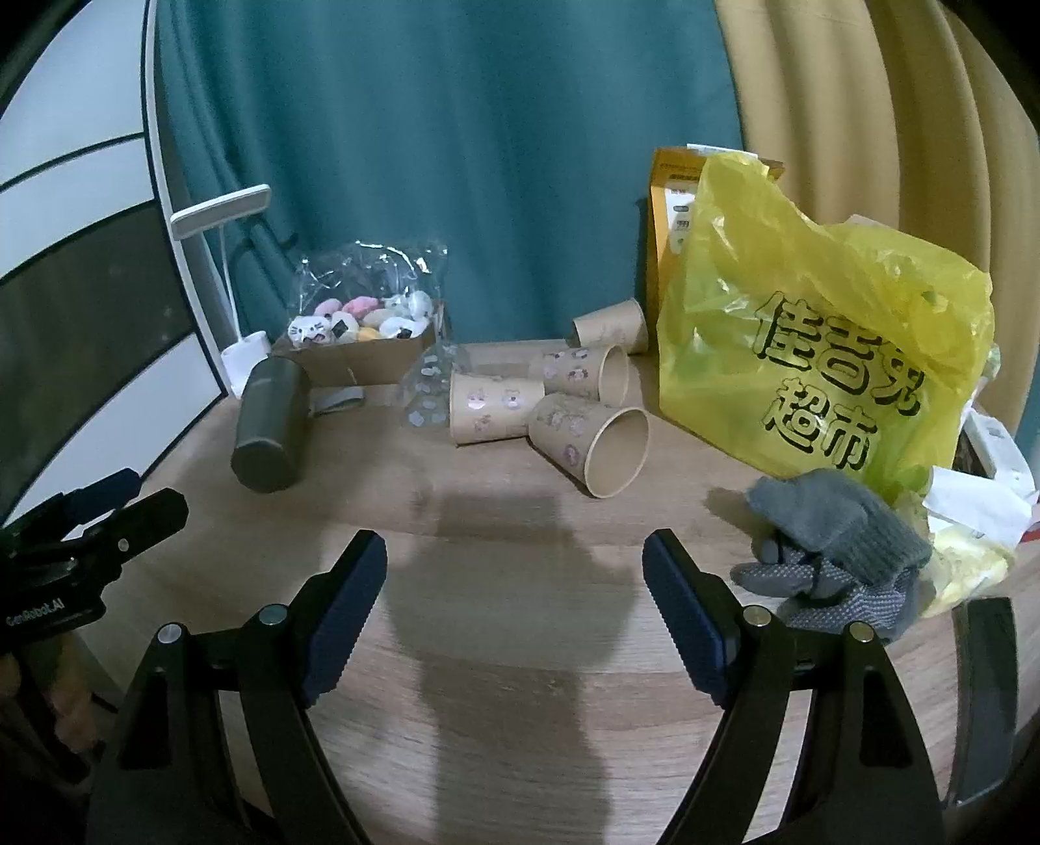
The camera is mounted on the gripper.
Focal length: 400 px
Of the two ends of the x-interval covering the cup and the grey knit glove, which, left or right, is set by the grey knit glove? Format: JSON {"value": "right"}
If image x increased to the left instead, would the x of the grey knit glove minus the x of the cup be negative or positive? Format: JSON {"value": "negative"}
